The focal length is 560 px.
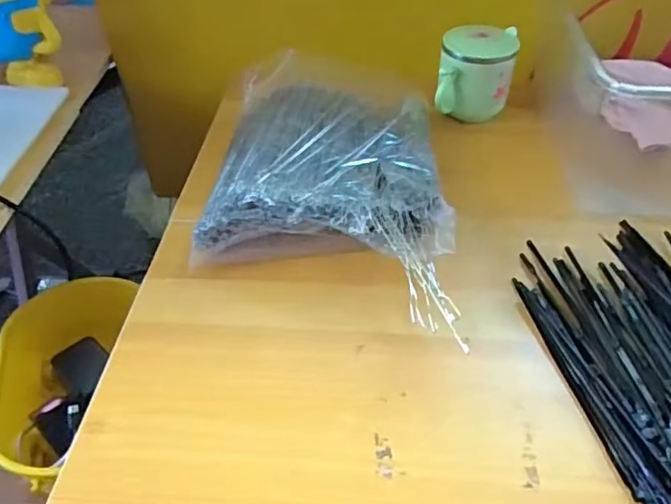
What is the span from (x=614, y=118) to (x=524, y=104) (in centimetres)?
10.0

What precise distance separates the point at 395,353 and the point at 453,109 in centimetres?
31.6

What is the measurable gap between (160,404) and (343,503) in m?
0.141

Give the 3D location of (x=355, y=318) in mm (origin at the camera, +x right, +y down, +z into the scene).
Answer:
(16, 52, 439)

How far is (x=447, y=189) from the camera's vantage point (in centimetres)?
53.7

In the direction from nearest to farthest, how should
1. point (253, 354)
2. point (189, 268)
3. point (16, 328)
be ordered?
point (253, 354) < point (189, 268) < point (16, 328)

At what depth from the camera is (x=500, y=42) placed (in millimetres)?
592

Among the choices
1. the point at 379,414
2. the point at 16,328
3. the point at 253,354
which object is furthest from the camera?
the point at 16,328

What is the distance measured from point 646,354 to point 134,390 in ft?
1.175

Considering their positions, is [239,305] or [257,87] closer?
[239,305]

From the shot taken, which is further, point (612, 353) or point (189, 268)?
point (189, 268)

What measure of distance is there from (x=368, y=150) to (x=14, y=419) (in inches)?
17.75

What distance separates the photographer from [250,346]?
16.62 inches

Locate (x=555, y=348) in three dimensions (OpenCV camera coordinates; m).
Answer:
(0.161, 0.071, 0.411)

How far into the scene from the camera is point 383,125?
21.23 inches

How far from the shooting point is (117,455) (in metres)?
0.359

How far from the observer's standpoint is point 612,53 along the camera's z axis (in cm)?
66.9

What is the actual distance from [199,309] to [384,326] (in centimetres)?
14.5

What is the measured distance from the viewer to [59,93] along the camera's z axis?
0.681m

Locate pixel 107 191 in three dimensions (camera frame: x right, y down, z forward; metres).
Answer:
(-0.571, -0.151, 1.410)

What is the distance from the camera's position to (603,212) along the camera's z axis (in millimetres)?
527

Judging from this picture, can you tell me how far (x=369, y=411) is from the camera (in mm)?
381

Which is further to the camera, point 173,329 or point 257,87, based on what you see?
point 257,87
